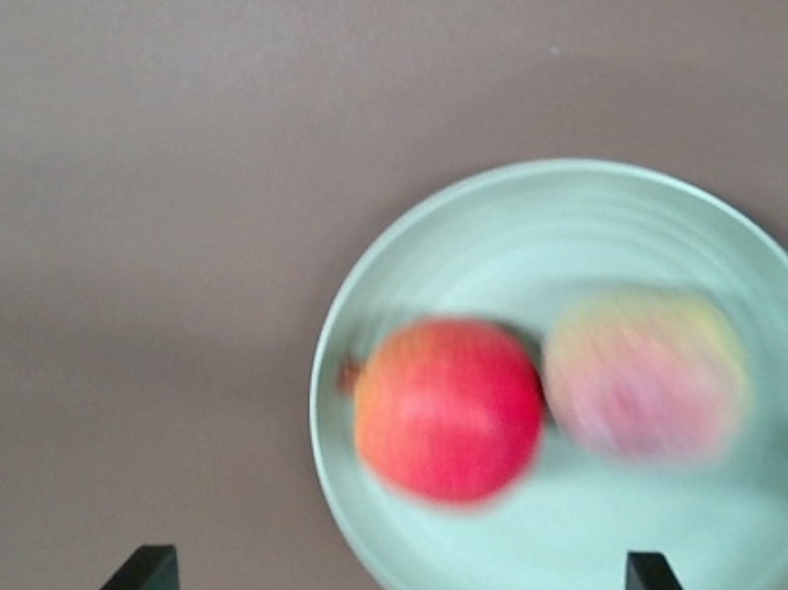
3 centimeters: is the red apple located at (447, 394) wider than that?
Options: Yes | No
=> Yes
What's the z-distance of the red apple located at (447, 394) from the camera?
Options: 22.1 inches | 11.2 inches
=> 11.2 inches
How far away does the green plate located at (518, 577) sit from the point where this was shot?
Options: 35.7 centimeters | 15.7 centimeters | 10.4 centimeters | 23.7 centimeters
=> 35.7 centimeters
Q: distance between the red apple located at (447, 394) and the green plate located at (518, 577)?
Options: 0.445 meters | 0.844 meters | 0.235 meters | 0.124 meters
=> 0.124 meters
